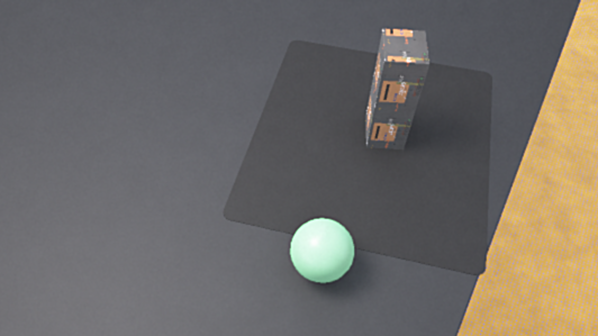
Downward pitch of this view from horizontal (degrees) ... 51
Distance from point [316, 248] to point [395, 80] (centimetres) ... 21.2
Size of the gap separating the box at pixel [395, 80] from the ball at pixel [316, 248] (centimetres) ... 15.0
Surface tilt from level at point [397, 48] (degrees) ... 0
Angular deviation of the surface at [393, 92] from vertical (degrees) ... 0
